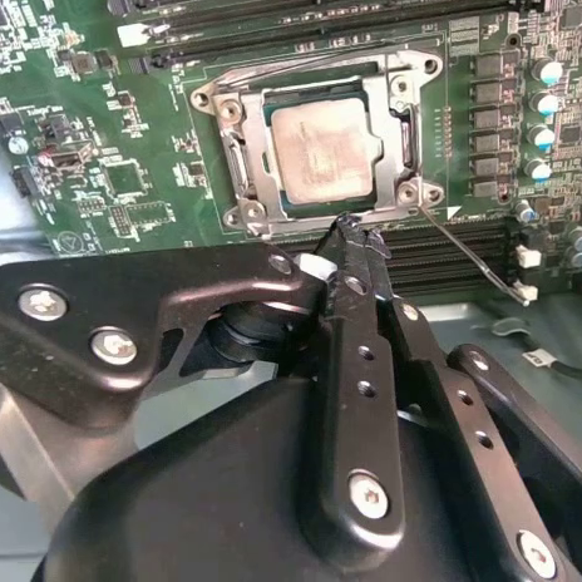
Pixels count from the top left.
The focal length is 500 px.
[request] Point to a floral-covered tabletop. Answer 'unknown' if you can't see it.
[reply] unknown
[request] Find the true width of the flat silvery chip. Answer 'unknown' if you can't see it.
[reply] 4.4 centimeters.
